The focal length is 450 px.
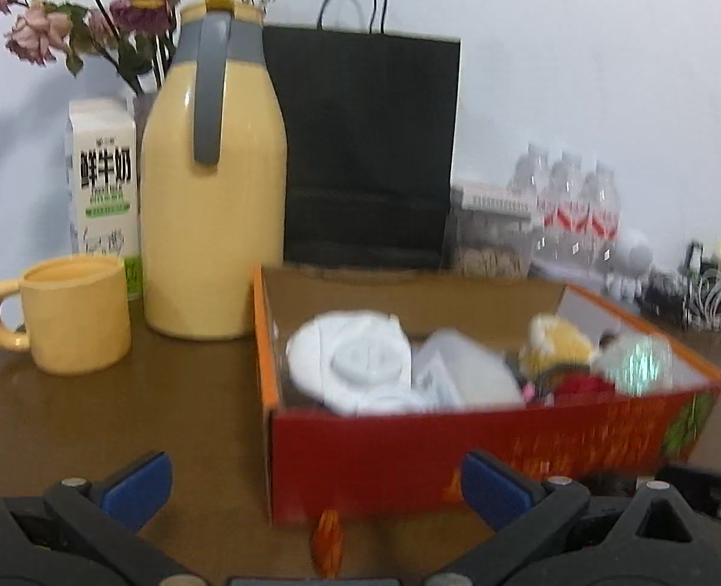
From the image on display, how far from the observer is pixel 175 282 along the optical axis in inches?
14.69

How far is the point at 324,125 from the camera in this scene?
495mm

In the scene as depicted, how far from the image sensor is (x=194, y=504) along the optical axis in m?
0.204

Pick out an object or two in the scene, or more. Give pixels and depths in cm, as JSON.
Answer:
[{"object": "black paper bag", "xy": [369, 149], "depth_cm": 50.5}, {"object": "milk carton", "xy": [104, 179], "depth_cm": 41.8}, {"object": "yellow mug", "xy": [77, 319], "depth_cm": 29.7}, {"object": "yellow jug", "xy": [214, 179], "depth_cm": 35.0}, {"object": "shiny ball", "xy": [636, 362], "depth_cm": 24.3}, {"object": "red cardboard box", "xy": [380, 458], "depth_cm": 19.0}]

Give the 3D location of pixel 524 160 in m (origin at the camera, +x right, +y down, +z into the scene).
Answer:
(0.246, -0.200, 0.627)

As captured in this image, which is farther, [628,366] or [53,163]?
[53,163]

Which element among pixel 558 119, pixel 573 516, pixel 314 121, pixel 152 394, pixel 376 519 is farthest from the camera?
pixel 558 119

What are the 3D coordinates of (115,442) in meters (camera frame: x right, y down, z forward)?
(-0.150, 0.090, 0.239)

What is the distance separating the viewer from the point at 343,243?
0.531 m

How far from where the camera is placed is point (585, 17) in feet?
1.883

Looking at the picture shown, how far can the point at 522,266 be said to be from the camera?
1.781 feet

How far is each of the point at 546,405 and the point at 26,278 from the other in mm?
386

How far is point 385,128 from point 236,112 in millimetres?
201

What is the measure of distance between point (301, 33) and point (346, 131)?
0.434 feet

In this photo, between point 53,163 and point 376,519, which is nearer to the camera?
point 376,519

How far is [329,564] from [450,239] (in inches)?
17.44

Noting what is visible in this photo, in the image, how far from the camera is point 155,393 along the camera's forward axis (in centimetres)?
29.9

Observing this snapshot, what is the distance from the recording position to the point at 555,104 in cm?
61.8
